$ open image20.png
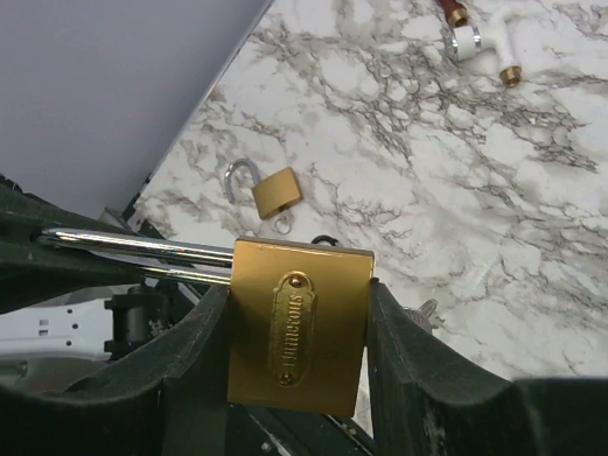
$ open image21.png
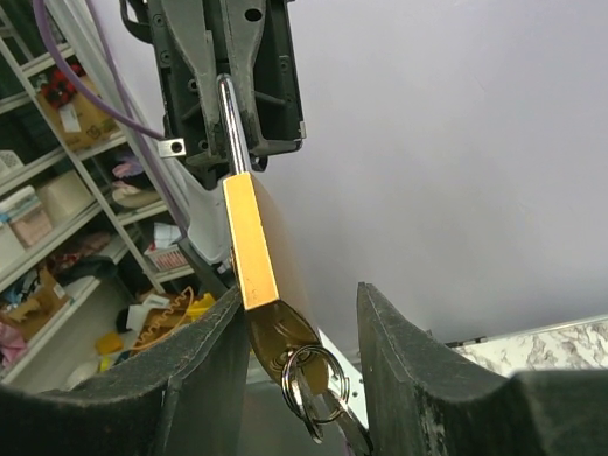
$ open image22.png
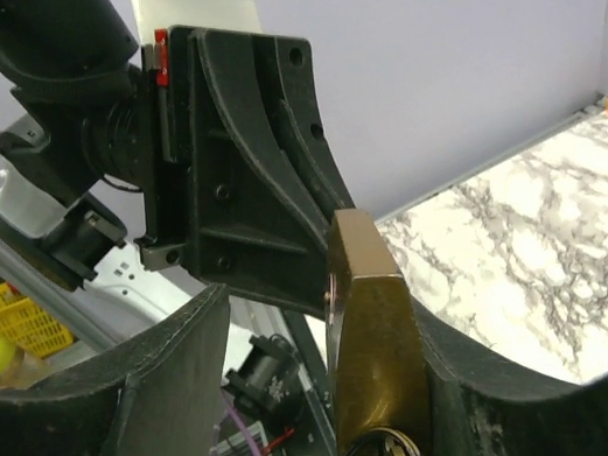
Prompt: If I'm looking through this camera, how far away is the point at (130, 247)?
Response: ~510mm.

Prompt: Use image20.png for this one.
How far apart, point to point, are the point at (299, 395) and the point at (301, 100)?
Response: ~572mm.

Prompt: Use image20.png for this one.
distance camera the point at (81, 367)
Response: ~723mm.

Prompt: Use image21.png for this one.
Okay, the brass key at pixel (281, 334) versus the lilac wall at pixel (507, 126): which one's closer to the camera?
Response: The brass key.

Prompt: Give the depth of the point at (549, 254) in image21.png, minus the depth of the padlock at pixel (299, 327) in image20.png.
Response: 556mm.

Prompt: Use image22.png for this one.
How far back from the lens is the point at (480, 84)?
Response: ~778mm.

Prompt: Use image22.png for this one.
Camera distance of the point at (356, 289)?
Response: ~91mm.

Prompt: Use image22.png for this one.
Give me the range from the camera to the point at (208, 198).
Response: ~180mm.

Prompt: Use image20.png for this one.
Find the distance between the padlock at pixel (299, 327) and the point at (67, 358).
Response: ~443mm.

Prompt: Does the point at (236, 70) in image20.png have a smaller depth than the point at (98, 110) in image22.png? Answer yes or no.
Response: No.

